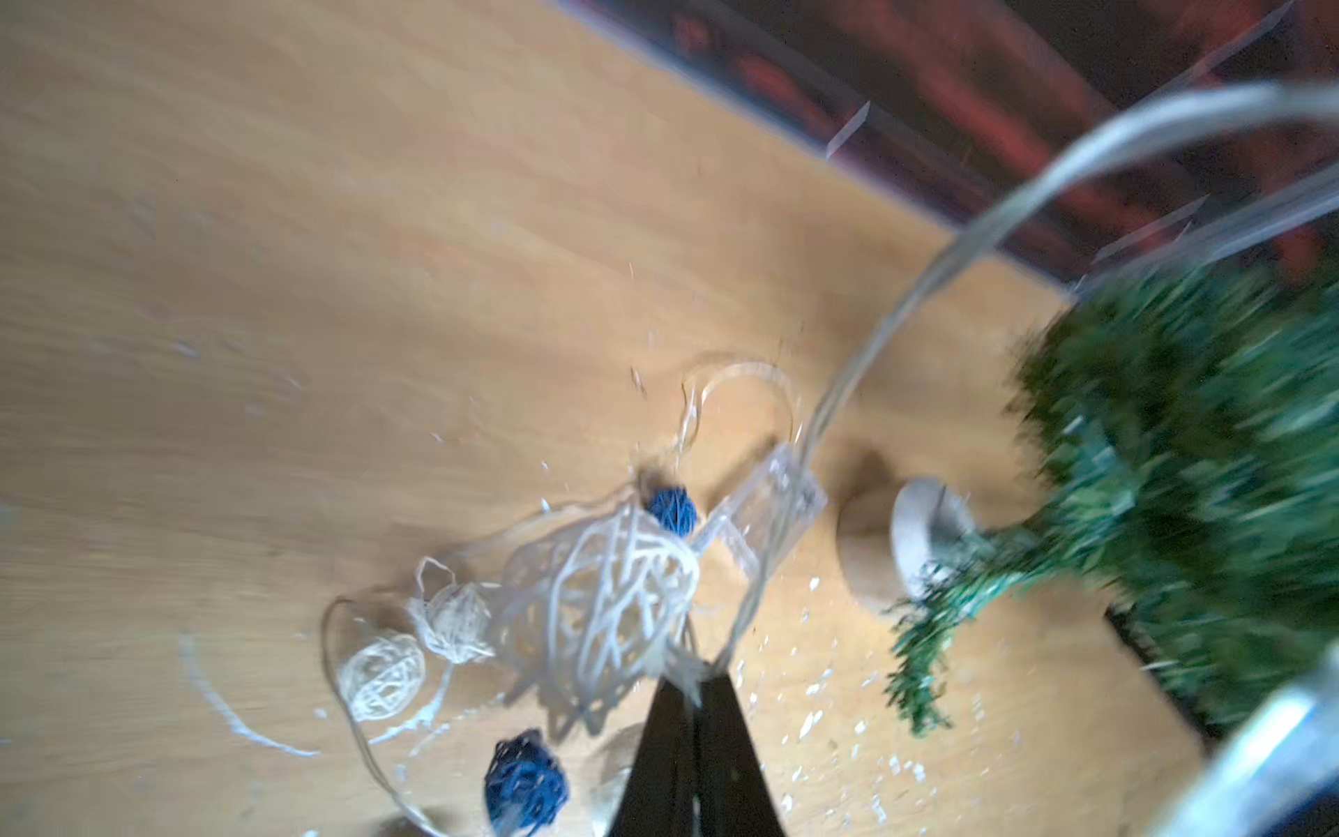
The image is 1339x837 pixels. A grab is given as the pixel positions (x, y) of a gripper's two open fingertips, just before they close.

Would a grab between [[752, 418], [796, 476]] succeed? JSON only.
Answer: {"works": false, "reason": "off_balance"}

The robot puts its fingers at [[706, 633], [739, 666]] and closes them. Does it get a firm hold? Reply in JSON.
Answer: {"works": false, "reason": "off_balance"}

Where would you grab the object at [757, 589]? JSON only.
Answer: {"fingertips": [[748, 550], [778, 581]]}

